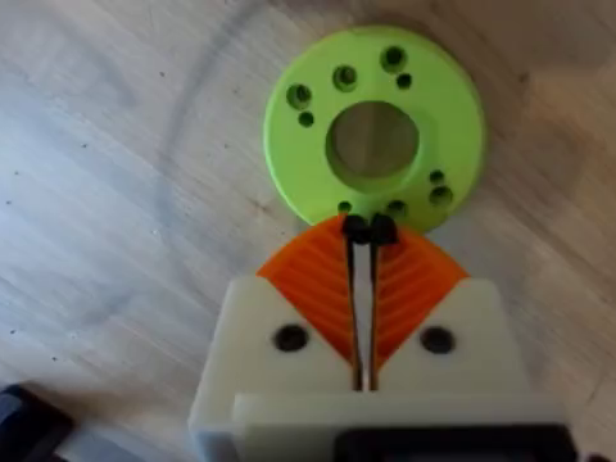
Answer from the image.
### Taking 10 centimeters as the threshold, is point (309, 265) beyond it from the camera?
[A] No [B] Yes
B

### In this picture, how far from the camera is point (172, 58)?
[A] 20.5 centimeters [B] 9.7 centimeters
A

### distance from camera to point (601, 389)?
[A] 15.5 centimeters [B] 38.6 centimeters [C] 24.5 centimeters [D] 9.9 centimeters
C

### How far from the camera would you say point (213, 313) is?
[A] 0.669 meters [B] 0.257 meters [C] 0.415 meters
B

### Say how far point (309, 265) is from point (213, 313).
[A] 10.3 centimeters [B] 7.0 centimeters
A

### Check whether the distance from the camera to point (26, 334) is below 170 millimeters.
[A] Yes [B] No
B

